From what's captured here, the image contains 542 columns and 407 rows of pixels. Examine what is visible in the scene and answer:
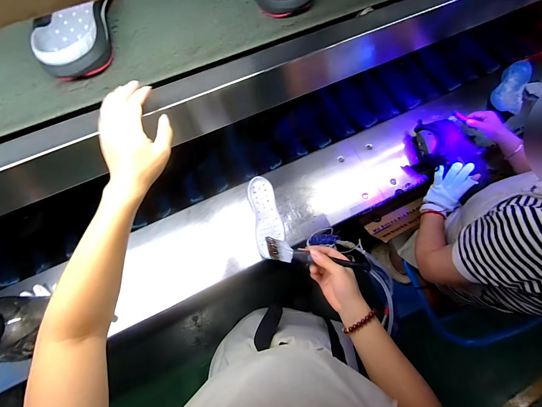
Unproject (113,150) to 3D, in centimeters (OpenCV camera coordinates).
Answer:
(-20.4, -6.9, 34.0)

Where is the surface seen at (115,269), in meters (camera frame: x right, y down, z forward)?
(-0.197, 0.083, 0.331)

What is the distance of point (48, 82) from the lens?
15.74 inches

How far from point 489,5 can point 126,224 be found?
1.106 m

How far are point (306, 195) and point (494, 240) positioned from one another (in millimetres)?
449

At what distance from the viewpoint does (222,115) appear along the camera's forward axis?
33.53 inches

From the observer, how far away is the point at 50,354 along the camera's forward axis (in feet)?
0.856

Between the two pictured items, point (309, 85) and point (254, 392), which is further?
point (309, 85)

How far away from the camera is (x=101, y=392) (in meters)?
0.267

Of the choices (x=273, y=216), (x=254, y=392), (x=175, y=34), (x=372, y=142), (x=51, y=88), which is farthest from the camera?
(x=372, y=142)

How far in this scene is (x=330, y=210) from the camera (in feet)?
2.568

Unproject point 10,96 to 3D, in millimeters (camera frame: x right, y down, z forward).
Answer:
(-394, -162, 395)

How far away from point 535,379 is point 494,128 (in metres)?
1.082

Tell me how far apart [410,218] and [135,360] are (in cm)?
150.4

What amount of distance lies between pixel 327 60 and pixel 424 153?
1.428ft

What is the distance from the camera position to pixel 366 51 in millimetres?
869

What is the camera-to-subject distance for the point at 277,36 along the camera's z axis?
0.439 metres

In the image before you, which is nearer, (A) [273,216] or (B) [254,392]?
(B) [254,392]

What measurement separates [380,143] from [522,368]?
3.798 ft

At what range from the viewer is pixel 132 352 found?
54.86 inches

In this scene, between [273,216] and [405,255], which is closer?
[273,216]

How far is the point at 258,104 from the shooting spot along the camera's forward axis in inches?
34.78

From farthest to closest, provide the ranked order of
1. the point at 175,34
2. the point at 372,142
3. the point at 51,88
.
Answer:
the point at 372,142 → the point at 175,34 → the point at 51,88
